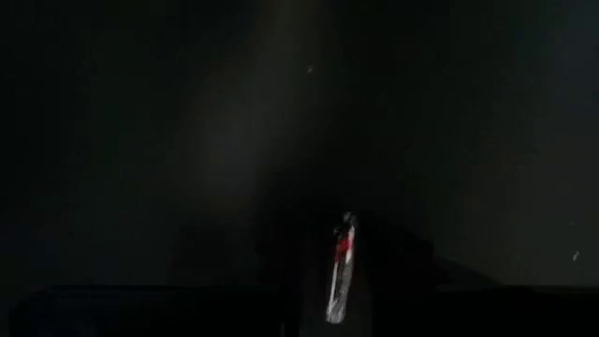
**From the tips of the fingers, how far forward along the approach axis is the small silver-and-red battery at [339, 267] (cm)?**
Roughly 1.2 cm.

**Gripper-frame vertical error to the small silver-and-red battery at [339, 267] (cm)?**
Down: 3.0 cm.

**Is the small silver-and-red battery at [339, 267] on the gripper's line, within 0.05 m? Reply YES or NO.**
YES.

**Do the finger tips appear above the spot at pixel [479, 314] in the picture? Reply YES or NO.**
YES.

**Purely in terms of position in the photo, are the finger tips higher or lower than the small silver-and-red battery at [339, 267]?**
Higher.

